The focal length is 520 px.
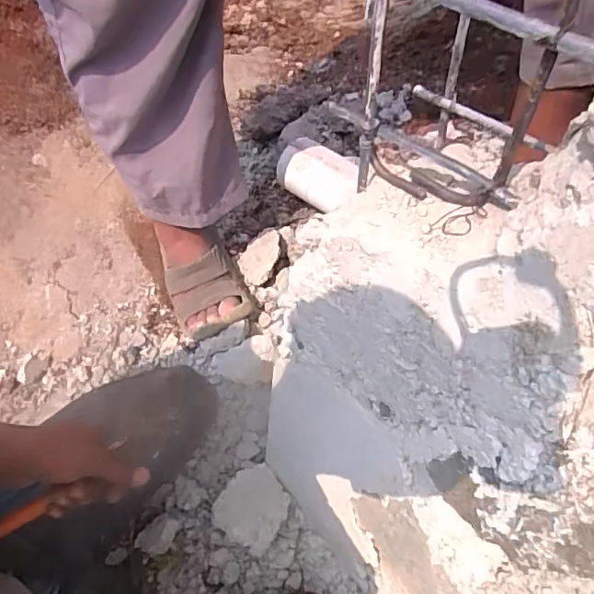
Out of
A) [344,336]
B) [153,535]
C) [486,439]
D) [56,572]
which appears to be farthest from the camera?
[153,535]

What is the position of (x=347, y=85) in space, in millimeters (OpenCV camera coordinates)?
(105, -445, 1098)

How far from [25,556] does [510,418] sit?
48.6cm

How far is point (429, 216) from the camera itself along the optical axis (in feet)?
1.082

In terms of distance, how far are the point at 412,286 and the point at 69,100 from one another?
1.001 meters

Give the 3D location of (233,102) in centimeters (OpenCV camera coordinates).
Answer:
(-13.7, -41.8, 112.4)

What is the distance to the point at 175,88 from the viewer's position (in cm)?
61.8

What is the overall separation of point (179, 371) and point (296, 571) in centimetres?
31.0

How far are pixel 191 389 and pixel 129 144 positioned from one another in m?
0.336

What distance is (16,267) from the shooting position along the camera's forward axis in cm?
91.4

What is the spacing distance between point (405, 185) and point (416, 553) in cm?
38.3

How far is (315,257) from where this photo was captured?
0.401 meters

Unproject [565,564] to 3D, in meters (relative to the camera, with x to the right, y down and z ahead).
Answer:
(0.184, 0.183, 0.358)

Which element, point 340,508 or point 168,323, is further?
point 168,323

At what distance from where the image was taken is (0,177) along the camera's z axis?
3.228 ft

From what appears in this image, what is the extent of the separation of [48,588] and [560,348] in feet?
1.670

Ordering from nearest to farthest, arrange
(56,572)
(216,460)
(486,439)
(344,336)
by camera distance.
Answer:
(486,439), (344,336), (56,572), (216,460)

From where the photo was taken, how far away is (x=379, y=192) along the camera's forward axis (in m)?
0.349

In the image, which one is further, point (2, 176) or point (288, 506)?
point (2, 176)

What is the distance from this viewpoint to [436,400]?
0.372 meters

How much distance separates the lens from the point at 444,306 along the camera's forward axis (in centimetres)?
31.6

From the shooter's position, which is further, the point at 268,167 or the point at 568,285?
the point at 268,167

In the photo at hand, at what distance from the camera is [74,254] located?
91.9 cm
